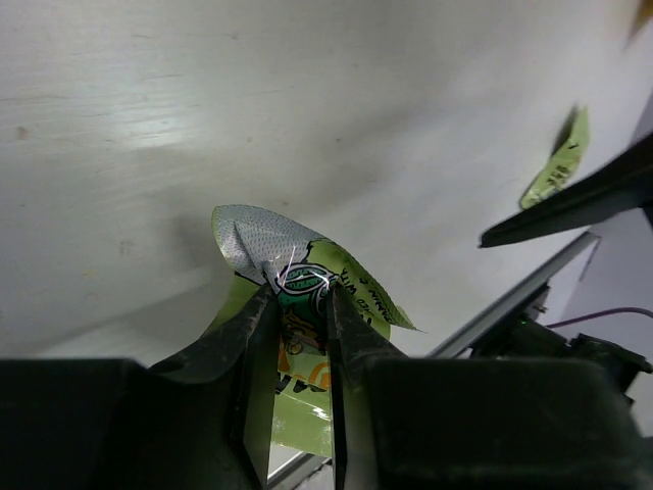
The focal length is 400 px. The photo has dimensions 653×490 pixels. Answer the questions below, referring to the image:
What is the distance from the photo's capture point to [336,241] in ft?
0.69

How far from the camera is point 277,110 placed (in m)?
0.15

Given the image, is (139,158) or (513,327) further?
(513,327)

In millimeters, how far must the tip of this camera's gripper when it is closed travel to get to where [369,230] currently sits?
87

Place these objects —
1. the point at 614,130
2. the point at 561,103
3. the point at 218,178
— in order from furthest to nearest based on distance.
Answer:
the point at 614,130 > the point at 561,103 > the point at 218,178

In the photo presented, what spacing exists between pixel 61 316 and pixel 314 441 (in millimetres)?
106

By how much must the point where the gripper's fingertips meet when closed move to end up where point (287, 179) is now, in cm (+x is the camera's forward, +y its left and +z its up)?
(1.9, 0.8, 4.6)

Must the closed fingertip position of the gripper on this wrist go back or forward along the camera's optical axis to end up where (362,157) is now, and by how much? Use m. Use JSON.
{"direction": "forward", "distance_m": 0.045}

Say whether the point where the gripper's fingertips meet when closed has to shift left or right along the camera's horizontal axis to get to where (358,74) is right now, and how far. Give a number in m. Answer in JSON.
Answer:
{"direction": "right", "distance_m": 0.022}

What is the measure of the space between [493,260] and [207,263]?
0.31 metres

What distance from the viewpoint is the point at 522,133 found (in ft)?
1.00

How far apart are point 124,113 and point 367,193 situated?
12.5 centimetres

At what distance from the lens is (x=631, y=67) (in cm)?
40.8

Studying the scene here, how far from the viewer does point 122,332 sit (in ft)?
0.48

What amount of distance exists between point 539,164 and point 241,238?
325 mm

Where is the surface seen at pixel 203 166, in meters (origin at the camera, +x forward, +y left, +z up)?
(0.141, 0.041, 0.029)

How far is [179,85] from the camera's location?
0.12 meters

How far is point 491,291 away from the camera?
421 mm

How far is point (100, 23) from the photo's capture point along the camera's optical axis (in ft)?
0.34

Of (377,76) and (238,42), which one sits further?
(377,76)

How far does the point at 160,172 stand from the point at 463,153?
0.20 m

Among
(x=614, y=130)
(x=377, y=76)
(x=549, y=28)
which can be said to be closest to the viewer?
(x=377, y=76)

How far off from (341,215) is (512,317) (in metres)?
0.39

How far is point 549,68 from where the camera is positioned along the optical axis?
28.7cm

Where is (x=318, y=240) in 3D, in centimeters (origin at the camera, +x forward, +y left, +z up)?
(13.2, 0.0, 0.3)

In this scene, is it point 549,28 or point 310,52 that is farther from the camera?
point 549,28

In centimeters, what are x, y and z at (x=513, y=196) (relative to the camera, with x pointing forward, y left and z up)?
(34.7, -17.0, 4.6)
